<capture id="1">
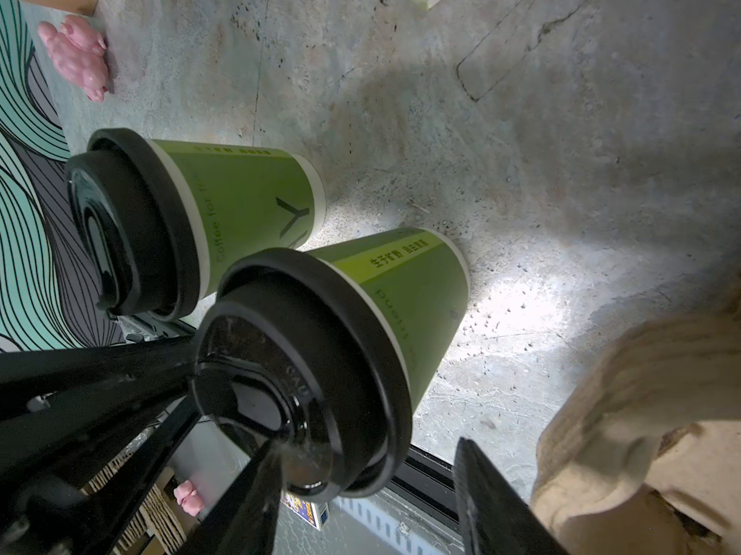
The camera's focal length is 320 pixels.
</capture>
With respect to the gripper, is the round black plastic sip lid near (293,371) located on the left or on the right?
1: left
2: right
1
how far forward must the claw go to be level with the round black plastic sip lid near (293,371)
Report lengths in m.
0.008 metres
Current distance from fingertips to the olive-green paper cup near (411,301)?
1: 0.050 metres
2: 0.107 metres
1
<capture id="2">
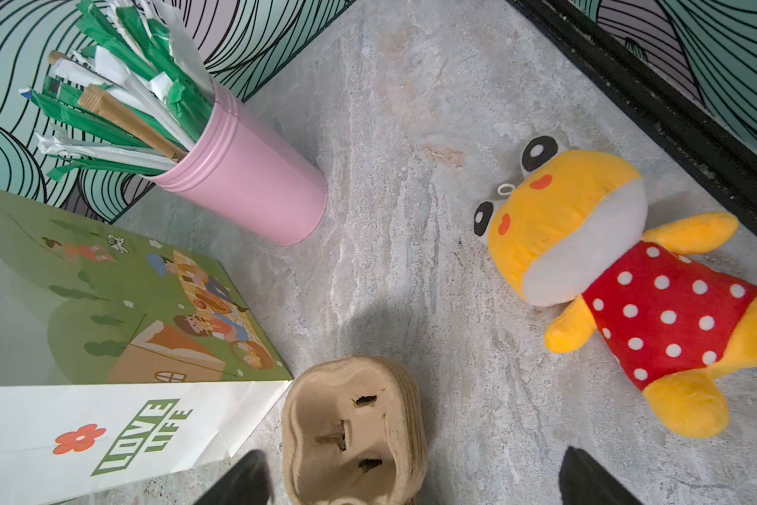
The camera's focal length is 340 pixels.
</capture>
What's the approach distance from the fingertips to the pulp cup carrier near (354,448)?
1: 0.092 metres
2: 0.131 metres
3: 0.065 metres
2
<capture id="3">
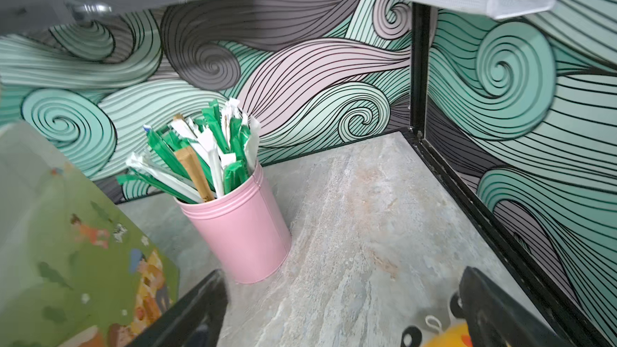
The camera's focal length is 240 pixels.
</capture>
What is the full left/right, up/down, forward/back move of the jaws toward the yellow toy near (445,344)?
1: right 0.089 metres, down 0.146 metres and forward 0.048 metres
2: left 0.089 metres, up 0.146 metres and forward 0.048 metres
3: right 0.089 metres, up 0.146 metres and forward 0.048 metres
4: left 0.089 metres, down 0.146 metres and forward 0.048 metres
1
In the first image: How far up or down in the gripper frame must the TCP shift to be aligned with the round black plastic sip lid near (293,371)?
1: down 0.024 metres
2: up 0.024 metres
2
